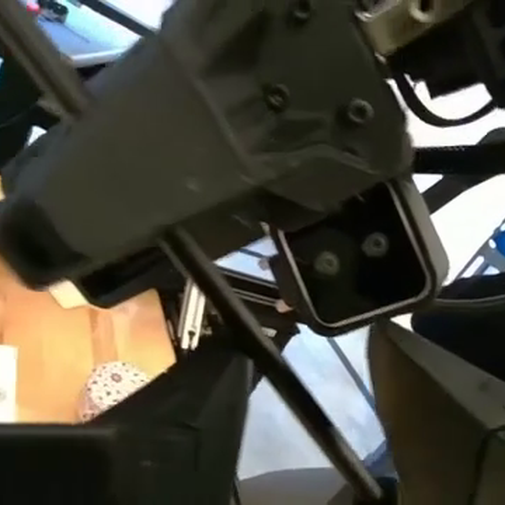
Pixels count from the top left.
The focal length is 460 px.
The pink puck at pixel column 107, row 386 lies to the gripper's left.
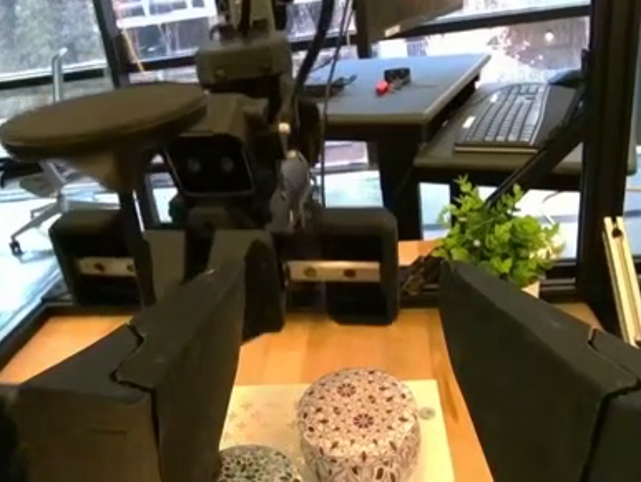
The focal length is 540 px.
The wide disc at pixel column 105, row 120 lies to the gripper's left.
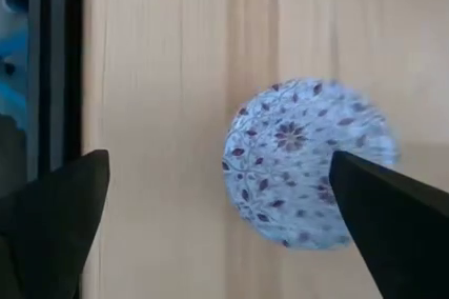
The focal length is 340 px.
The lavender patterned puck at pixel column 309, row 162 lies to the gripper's right.
